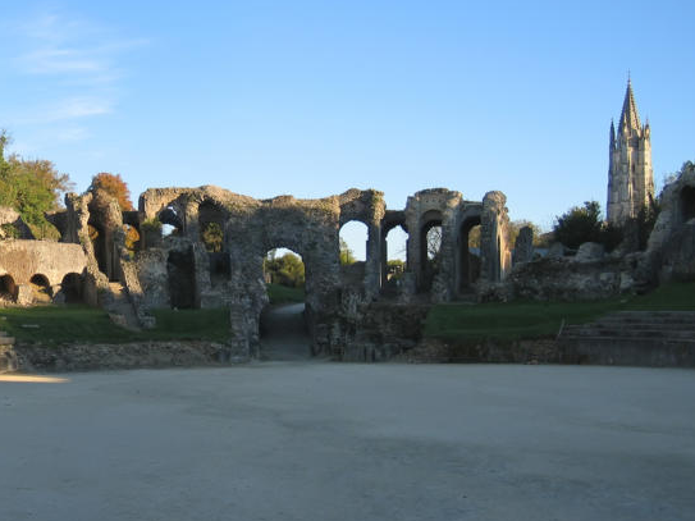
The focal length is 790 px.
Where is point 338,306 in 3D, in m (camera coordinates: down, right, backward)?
(1.95, -0.38, -33.37)

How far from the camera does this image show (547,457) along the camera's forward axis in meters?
9.52

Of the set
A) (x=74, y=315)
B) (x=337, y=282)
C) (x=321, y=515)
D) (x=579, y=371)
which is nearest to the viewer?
(x=321, y=515)

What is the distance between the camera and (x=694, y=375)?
19.0 meters

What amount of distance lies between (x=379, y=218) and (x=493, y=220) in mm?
6123

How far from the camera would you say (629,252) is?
1493 inches

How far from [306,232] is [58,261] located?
11.6 meters

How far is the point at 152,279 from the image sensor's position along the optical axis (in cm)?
3679

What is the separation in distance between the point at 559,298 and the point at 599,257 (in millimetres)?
3563

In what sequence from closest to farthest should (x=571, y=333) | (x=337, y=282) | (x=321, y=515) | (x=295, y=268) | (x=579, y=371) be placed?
(x=321, y=515)
(x=579, y=371)
(x=571, y=333)
(x=337, y=282)
(x=295, y=268)

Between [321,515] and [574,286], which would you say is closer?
[321,515]

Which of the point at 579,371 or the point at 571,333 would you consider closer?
the point at 579,371

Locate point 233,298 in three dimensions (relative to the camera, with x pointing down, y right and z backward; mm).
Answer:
(1699, -5044, -34781)

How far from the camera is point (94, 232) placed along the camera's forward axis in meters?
47.0

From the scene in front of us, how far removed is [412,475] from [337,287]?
90.4 feet

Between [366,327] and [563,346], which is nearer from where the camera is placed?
[563,346]

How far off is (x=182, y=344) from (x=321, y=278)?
33.8 feet

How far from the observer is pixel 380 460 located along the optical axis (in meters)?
9.47

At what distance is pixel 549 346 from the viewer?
24477 mm

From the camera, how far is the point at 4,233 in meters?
38.6

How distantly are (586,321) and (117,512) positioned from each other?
20.8 metres

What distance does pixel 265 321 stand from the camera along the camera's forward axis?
36799 millimetres

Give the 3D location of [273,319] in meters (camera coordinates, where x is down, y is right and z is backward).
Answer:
(2.80, -3.54, -37.46)
